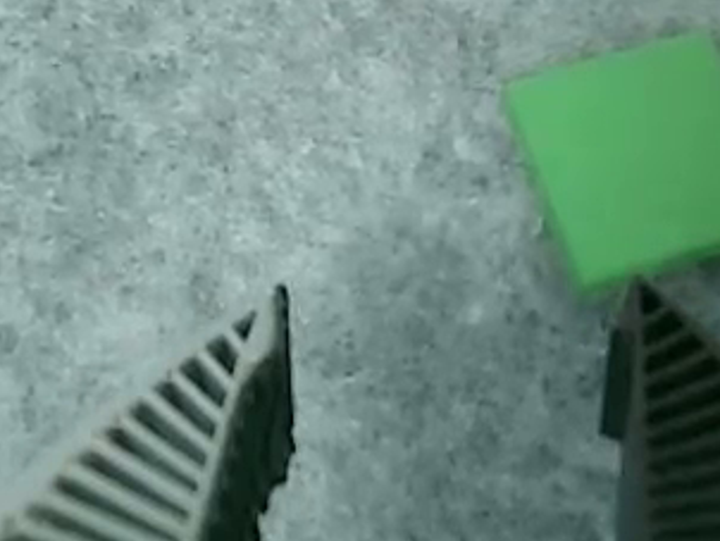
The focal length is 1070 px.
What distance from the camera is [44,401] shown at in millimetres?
170

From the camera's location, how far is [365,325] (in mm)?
169

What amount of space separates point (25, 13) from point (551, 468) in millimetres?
115

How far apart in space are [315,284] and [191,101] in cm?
3.8

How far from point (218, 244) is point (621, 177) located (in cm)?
6.4

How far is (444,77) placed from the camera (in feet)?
0.582

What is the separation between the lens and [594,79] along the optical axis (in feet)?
0.538

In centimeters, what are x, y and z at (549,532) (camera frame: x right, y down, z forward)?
(2.8, 3.8, 16.1)

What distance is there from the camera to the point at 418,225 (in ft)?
0.565

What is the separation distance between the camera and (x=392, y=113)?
17.7 centimetres

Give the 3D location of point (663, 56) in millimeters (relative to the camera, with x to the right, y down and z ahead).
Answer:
(47, -33, 163)

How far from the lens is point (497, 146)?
0.174 metres

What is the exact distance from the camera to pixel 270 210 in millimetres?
174

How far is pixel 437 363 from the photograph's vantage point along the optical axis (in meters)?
0.167

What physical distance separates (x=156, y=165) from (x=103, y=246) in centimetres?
1.6

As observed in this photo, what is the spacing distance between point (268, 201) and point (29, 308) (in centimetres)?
4.1

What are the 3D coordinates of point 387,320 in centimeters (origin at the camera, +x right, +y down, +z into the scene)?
(0.4, 0.8, 16.9)

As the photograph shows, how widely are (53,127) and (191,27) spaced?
0.028 metres
